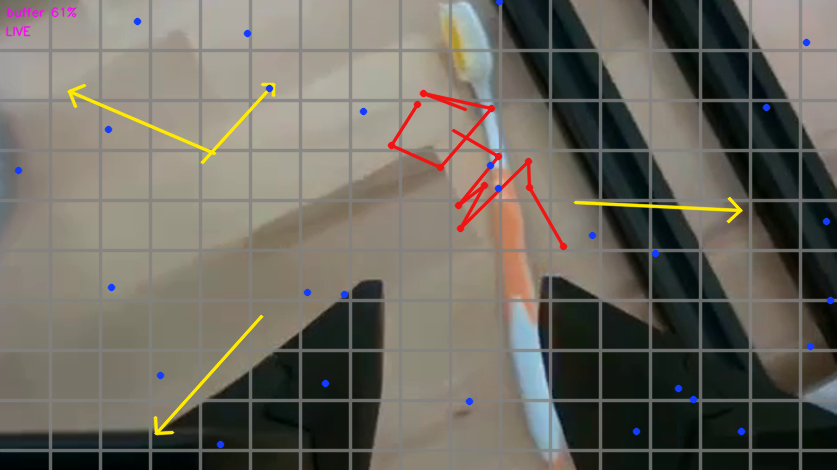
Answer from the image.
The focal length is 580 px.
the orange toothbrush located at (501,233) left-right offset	right 2.2 cm
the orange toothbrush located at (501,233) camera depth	22.8 cm
